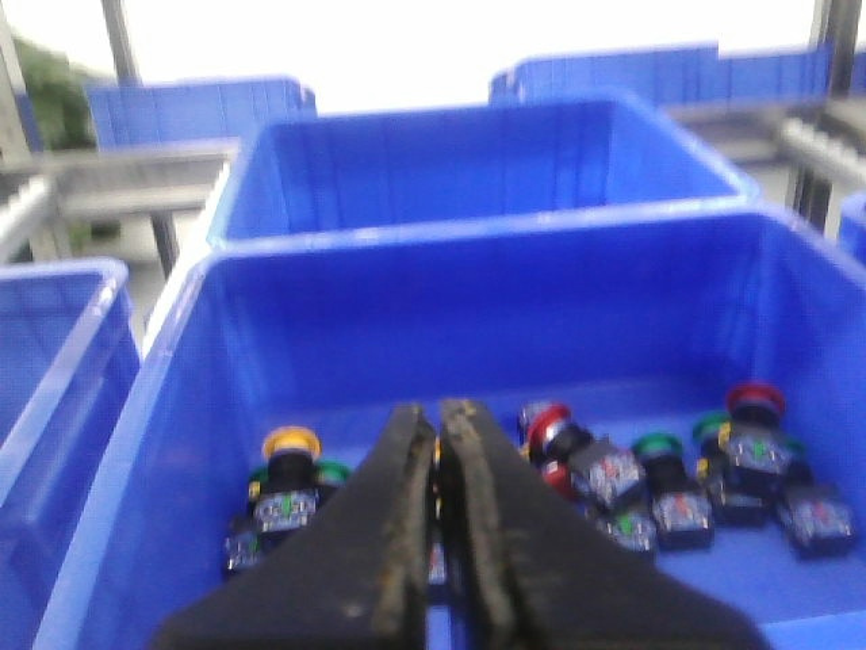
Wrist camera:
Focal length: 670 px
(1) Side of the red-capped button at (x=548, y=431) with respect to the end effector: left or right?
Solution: Right.
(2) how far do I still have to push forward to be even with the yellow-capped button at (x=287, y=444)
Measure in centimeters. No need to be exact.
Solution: About 29 centimeters.
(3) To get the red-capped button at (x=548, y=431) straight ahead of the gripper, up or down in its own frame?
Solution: Down.
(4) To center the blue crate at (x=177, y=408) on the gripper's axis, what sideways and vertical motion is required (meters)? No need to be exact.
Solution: Left by 0.14 meters, down by 0.11 meters.
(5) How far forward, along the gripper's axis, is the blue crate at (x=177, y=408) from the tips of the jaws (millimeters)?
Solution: About 229 millimeters.
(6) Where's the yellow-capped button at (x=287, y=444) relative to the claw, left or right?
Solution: Left.
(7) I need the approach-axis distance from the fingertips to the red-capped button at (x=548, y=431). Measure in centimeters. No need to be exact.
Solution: About 30 centimeters.
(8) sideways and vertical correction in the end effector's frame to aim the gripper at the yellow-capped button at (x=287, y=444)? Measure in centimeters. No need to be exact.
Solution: Left by 9 centimeters, down by 18 centimeters.
